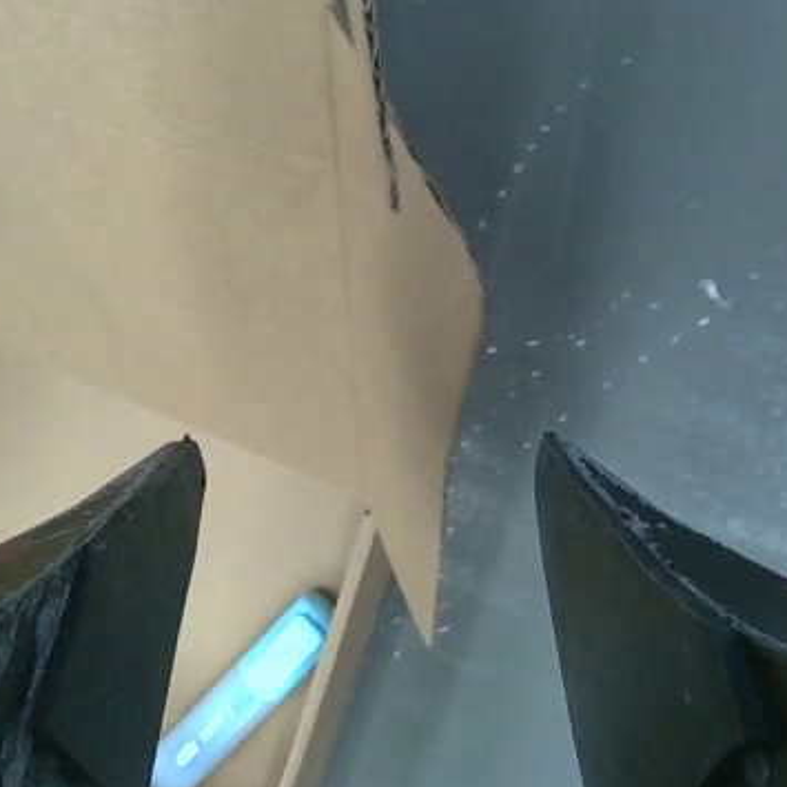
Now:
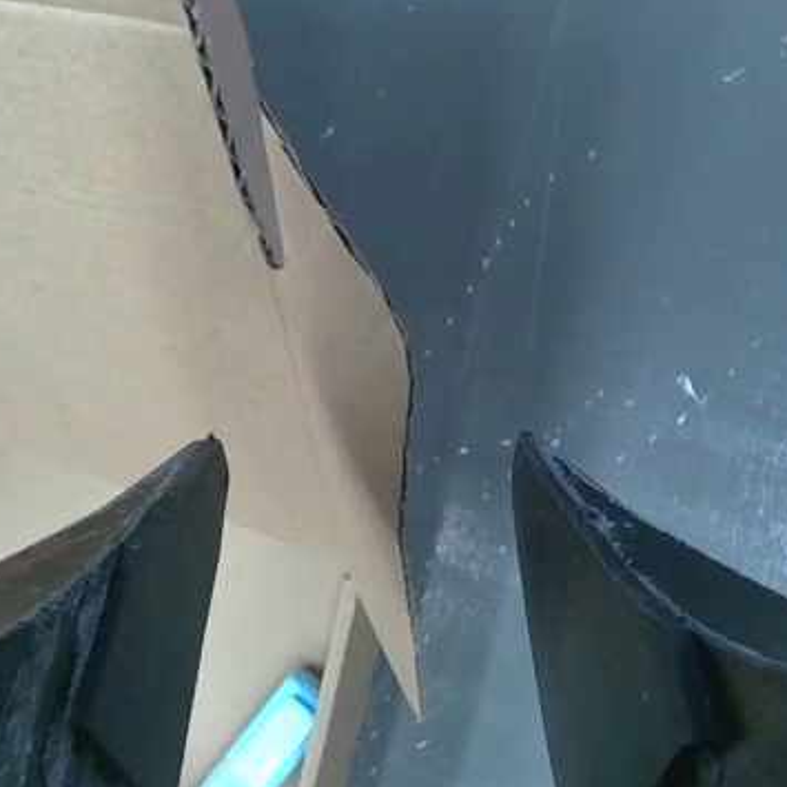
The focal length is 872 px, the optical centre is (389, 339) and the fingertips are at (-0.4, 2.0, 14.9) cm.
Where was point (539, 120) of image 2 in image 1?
[575, 27]
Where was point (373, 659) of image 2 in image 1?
[385, 584]
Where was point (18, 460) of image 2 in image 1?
[61, 380]
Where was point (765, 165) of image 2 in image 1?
out of view
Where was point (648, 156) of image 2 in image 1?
[681, 64]
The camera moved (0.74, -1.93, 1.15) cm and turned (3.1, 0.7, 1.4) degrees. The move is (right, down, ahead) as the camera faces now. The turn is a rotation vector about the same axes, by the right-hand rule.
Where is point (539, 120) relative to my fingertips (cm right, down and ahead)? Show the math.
Match in image 1: (575, 27)
Lens distortion: small
With the camera's turn undone = (575, 27) rotated by (-3.1, -0.7, -1.4) degrees = (554, 76)
Disparity in y = 76 - 120 = -44 px
Pixels from centre = 76 - 339 = -263 px
Depth = (focal length * move down - pixels from centre * move ahead) / disparity = (872 * (-1.93) - (-263) * 1.15) / (-44) = (-1682.96 - (-302.45)) / (-44) = -1380.51 / (-44) = 31.4 cm
Right of the camera = (x - centre x) * depth / focal length = (539 - 389) * 31.4 / 872 = 5.4 cm
Down from the camera = (y - centre y) * depth / focal length = (120 - 339) * 31.4 / 872 = -7.9 cm
Offset = (right, down, depth) - fingertips = (5.4, -7.9, 31.4) - (-0.4, 2.0, 14.9) = (5.8, -9.9, 16.5) cm
Between the fingers? no
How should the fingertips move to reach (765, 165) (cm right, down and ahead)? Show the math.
Match in image 1: out of view, so can't triangulate
Depth by eye ~ 28.7 cm
Right of the camera = (x - centre x) * depth / focal length = (765 - 389) * 28.7 / 872 = 12.4 cm
Down from the camera = (y - centre y) * depth / focal length = (165 - 339) * 28.7 / 872 = -5.7 cm
Offset = (right, down, depth) - fingertips = (12.4, -5.7, 28.7) - (-0.4, 2.0, 14.9) = (12.8, -7.7, 13.8) cm
Between the fingers? no
